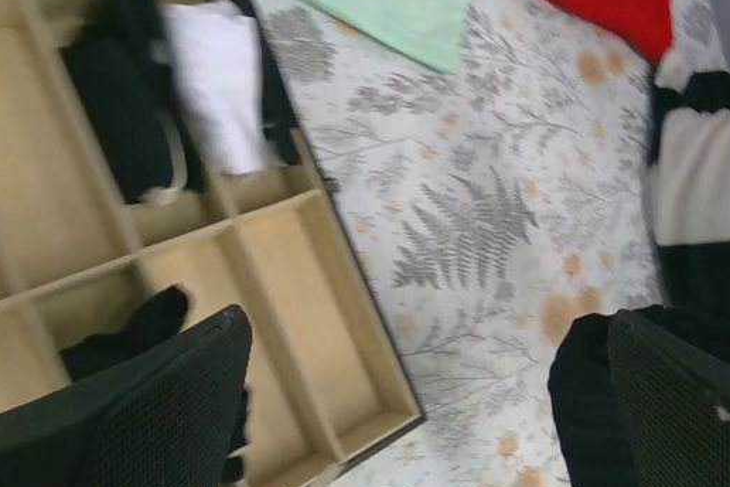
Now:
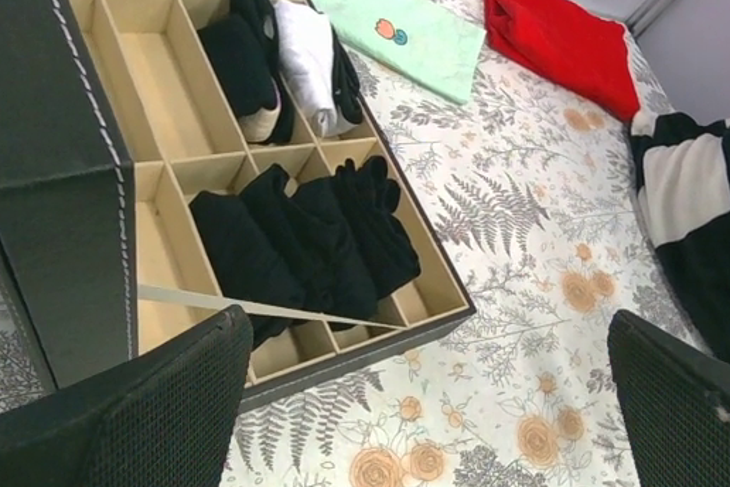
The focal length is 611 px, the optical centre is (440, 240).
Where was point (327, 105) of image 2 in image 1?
[250, 166]
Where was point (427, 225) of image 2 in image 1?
[379, 309]
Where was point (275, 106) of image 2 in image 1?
[174, 181]
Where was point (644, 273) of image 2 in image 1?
[638, 279]
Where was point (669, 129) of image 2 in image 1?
[703, 90]
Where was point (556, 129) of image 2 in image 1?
[563, 88]
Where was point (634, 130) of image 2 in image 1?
[660, 80]
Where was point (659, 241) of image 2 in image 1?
[664, 241]
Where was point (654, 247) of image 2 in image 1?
[656, 244]
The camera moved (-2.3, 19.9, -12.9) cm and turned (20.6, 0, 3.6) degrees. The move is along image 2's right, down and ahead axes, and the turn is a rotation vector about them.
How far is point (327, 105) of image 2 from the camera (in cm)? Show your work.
Same point in image 1: (250, 166)
Lens distortion: small
Without the rotation = (250, 166) rotated by (-20.6, 0, -3.6) degrees = (248, 401)
Parallax in y = 401 - 105 = 296 px
Pixels from centre = 401 - 240 = 161 px
Depth = (focal length * move down - pixels from centre * move ahead) / parallax = (611 * 19.9 - 161 * (-12.9)) / 296 = (12158.9 - (-2076.9)) / 296 = 14235.8 / 296 = 48.1 cm
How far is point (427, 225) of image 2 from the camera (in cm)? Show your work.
Same point in image 1: (379, 309)
Lens distortion: small
Without the rotation = (379, 309) rotated by (-20.6, 0, -3.6) degrees = (384, 556)
Parallax in y = 556 - 225 = 331 px
Pixels from centre = 556 - 240 = 316 px
Depth = (focal length * move down - pixels from centre * move ahead) / parallax = (611 * 19.9 - 316 * (-12.9)) / 331 = (12158.9 - (-4076.4)) / 331 = 16235.3 / 331 = 49.0 cm
